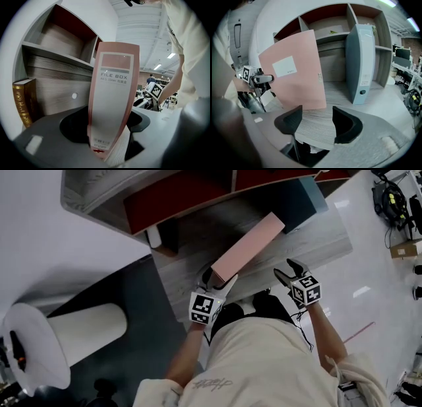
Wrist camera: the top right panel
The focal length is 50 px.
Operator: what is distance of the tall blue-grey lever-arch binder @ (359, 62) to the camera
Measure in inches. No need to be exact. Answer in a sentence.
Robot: Seen from the camera, the tall blue-grey lever-arch binder @ (359, 62) lies at a depth of 5 inches.
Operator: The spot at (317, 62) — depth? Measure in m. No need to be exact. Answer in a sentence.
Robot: The depth of the spot at (317, 62) is 0.14 meters.
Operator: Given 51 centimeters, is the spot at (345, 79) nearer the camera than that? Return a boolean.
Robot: true
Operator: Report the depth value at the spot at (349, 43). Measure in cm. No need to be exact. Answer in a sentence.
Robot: The range from the camera to the spot at (349, 43) is 19 centimeters.
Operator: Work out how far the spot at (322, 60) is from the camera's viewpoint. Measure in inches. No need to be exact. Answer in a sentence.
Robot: Seen from the camera, the spot at (322, 60) lies at a depth of 16 inches.
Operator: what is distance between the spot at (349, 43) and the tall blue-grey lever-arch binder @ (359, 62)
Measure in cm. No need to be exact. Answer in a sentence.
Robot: The distance of the spot at (349, 43) from the tall blue-grey lever-arch binder @ (359, 62) is about 14 centimeters.
